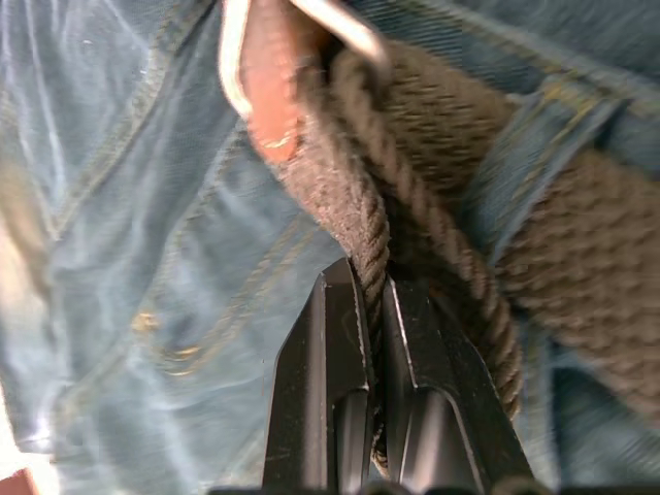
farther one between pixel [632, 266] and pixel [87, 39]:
pixel [87, 39]
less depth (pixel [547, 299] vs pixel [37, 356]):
pixel [547, 299]
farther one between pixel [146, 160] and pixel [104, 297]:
pixel [104, 297]
